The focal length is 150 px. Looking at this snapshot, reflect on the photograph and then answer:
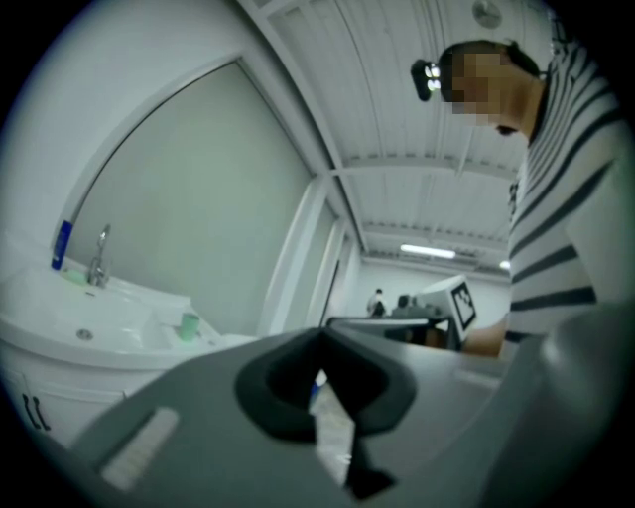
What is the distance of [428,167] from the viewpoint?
1.319 metres

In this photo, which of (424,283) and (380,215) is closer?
(380,215)

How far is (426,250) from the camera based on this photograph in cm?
275.2

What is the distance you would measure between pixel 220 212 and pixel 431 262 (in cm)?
439.0

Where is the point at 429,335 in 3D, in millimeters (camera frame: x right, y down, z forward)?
(114, 83, 121)

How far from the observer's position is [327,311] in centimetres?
280.7

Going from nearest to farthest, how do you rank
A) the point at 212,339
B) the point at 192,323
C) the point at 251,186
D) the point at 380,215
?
the point at 192,323, the point at 212,339, the point at 251,186, the point at 380,215

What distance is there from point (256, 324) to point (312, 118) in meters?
2.279

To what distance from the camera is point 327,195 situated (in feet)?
7.268

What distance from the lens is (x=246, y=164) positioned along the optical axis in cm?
101.2

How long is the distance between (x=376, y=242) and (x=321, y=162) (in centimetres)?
262.6

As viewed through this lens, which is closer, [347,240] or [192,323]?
[192,323]

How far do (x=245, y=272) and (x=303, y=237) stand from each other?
0.680 m

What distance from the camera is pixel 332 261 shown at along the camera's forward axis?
7.875ft

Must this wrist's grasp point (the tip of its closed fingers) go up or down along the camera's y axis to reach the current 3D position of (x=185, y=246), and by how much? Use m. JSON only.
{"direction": "up", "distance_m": 0.106}

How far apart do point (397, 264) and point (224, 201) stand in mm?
4137

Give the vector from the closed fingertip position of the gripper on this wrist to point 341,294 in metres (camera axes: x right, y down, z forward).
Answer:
(0.465, 0.724, 2.791)

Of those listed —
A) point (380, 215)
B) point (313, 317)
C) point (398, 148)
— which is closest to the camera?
point (398, 148)

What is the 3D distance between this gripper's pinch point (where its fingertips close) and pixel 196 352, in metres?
0.576

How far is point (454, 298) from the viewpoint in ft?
0.421

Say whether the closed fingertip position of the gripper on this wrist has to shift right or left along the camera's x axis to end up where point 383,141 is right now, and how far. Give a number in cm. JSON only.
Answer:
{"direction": "right", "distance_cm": 75.1}

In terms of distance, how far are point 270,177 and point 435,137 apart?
1.788m

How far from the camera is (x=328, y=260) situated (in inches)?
95.51

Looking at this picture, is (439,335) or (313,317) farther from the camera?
(313,317)

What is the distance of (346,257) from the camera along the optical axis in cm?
313.1

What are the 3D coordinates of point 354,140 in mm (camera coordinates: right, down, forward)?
(442, -1388, 1520)

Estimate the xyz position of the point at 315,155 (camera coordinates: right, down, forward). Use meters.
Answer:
(-0.035, -1.177, 1.567)
